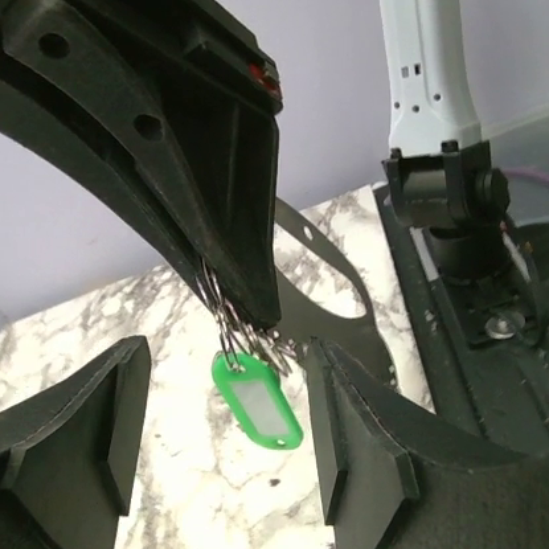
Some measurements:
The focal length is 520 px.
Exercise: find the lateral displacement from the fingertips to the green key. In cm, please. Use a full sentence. The horizontal offset in the image from the tool tip to the green key is 0.7 centimeters right.
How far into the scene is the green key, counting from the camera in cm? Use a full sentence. The picture puts the green key at a depth of 17.3 centimeters.
